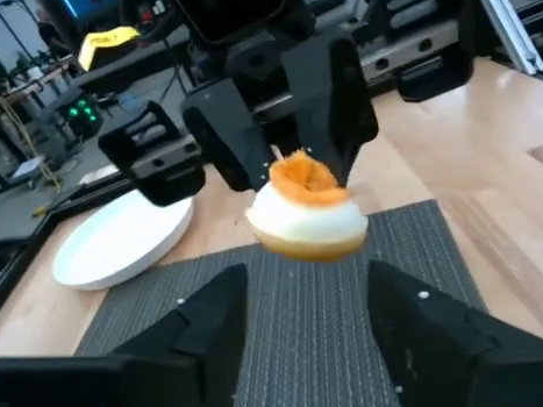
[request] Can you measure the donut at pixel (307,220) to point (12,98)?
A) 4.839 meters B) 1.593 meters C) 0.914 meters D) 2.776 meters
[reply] A)
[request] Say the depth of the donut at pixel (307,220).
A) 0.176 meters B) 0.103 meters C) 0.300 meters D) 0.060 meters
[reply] B)
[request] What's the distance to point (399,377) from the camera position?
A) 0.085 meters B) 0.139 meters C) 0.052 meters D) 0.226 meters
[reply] A)
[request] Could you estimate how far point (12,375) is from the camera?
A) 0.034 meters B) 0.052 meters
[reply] A)
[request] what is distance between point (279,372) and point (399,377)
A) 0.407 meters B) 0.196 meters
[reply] B)
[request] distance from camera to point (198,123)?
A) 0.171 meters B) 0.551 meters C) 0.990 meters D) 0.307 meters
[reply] A)
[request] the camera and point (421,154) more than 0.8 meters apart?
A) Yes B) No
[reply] B)
